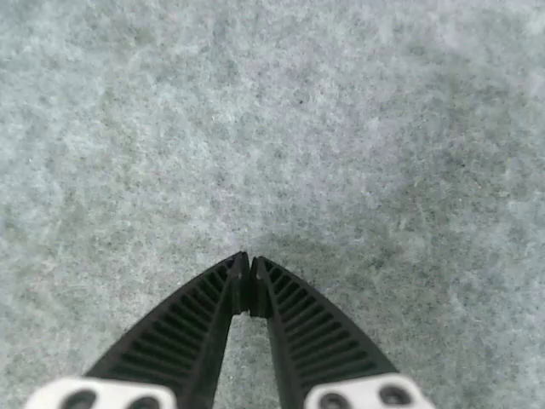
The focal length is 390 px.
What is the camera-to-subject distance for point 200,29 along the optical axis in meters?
0.144

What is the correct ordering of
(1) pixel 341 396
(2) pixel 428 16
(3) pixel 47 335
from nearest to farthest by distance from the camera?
(1) pixel 341 396, (3) pixel 47 335, (2) pixel 428 16

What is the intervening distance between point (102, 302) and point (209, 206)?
48 mm

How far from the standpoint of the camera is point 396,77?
0.148 meters

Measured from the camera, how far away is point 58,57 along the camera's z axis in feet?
0.458

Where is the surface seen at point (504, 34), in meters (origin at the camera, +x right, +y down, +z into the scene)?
(0.093, -0.065, 0.152)

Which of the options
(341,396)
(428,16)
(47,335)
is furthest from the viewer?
(428,16)

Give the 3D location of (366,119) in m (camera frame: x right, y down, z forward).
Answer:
(0.037, -0.030, 0.146)

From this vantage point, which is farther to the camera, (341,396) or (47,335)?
(47,335)

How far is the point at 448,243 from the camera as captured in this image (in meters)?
0.144

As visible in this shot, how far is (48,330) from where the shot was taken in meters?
0.130

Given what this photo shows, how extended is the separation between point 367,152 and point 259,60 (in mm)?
53

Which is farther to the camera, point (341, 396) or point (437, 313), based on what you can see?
point (437, 313)

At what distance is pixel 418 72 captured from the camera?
0.149 meters

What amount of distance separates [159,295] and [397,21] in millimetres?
135

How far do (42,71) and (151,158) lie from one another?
5.0 cm

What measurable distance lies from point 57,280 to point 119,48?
3.34 inches

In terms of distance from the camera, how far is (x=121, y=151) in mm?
138

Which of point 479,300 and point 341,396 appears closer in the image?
point 341,396

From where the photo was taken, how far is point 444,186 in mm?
146

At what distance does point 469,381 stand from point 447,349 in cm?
1.4

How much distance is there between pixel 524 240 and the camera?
146mm

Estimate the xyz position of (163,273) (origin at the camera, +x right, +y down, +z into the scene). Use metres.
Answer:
(-0.037, 0.026, 0.135)
